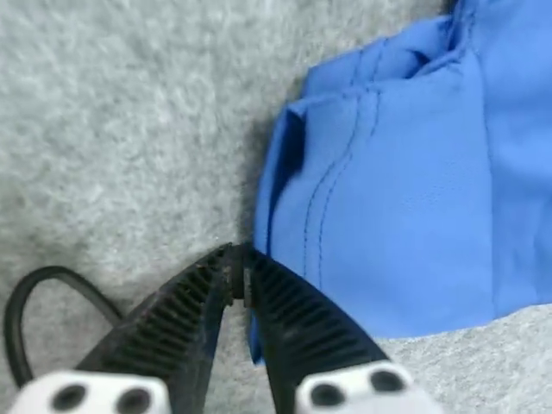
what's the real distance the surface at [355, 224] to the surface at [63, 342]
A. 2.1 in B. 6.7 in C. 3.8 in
C
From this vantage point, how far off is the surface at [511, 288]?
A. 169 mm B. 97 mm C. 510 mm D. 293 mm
A
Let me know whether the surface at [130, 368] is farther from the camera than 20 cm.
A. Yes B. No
B
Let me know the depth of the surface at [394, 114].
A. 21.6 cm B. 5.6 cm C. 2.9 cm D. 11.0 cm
D
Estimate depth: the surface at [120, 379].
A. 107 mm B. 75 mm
B
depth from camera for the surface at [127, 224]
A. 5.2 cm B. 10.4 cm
B
